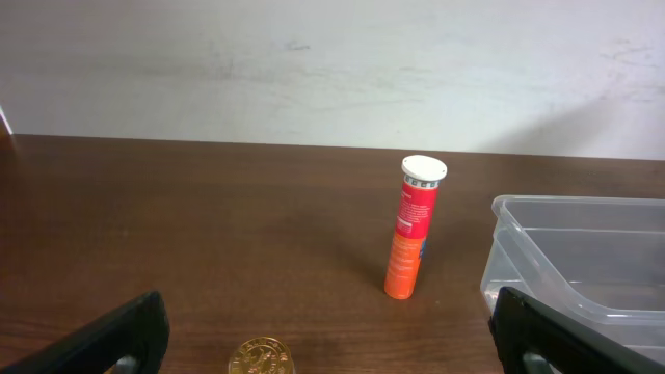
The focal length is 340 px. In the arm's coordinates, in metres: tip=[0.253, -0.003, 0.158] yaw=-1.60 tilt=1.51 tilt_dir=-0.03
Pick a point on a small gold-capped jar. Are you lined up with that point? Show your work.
Small gold-capped jar: at (262, 357)
Spot straight below the gripper: below the image
Gap right in the image ≈ -0.045 m
Gap up in the image ≈ 0.095 m
Image right, in the arm's axes = (cos(yaw), sin(yaw)) = (cos(-1.60), sin(-1.60)) = (-0.029, -1.000)
Image up, in the arm's axes = (-sin(yaw), cos(yaw)) = (1.000, -0.029)
Move = gap right × image right + gap up × image up = -0.045 × (-0.029, -1.000) + 0.095 × (1.000, -0.029) = (0.096, 0.042) m
Goal = tip + move = (0.253, -0.003) + (0.096, 0.042) = (0.349, 0.039) m
Distance to move = √(0.096² + 0.042²) = 0.105 m
Lined up (within 0.02 m)? 0.105 ≥ 0.02, so no
